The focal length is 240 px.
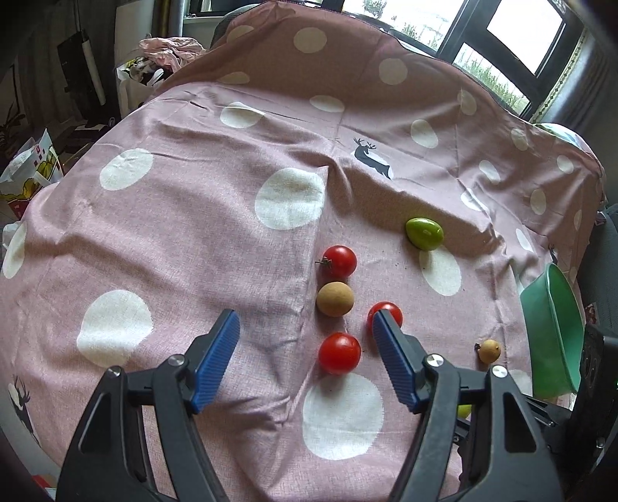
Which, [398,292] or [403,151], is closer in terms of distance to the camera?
[398,292]

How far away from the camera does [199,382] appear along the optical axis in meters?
0.067

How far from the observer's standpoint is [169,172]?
0.680 feet

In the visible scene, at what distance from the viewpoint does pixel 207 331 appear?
0.469ft

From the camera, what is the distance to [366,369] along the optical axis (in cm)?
16.3

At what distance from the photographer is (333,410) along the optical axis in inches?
5.52

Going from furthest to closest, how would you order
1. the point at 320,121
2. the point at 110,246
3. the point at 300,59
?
the point at 300,59 > the point at 320,121 > the point at 110,246

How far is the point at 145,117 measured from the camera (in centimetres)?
23.7

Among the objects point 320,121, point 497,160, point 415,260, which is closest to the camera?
point 415,260

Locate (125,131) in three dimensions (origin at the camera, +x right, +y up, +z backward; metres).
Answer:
(-0.257, 0.169, -0.222)

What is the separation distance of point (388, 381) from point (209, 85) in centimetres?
51.1

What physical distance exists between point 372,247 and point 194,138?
0.792ft

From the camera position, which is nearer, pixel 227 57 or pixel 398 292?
pixel 398 292

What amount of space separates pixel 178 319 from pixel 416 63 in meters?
0.615

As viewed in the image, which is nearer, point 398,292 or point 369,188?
point 398,292

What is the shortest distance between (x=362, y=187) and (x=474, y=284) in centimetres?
18.5

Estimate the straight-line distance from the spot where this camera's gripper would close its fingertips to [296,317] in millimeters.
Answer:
14

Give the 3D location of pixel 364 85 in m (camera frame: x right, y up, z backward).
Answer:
(0.112, 0.348, -0.396)

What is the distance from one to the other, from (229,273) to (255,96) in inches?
13.29

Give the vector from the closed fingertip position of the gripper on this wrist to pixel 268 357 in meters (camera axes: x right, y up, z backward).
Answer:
(-0.024, -0.026, 0.003)

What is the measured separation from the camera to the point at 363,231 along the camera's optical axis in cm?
23.9

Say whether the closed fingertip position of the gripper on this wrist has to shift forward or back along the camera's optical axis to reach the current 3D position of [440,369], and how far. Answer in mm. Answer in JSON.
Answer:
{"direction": "back", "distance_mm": 63}

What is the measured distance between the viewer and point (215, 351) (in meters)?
0.085

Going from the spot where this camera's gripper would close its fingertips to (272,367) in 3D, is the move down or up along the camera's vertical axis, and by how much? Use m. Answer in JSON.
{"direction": "down", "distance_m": 0.030}

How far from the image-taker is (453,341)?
195mm

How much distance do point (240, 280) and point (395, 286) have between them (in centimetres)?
14.1

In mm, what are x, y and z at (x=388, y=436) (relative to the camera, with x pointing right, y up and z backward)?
(60, -141, -133)
